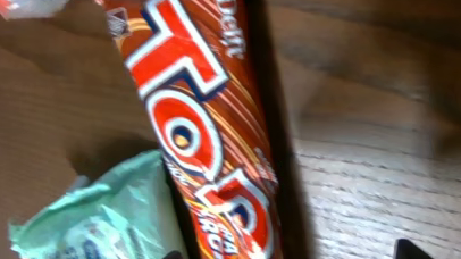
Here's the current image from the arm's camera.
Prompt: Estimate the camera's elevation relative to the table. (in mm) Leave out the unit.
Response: 117

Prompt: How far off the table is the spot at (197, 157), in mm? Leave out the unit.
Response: 26

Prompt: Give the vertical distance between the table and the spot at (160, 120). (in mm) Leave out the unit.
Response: 26

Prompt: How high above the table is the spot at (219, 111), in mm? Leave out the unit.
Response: 22

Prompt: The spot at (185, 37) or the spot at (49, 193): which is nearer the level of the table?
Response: spot at (49, 193)

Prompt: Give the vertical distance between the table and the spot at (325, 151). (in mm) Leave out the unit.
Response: 0

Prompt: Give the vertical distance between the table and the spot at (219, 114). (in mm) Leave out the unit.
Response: 22

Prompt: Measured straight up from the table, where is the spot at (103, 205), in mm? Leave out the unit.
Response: 25

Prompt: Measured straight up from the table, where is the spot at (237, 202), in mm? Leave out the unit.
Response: 23

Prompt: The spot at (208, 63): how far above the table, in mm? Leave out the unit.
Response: 21

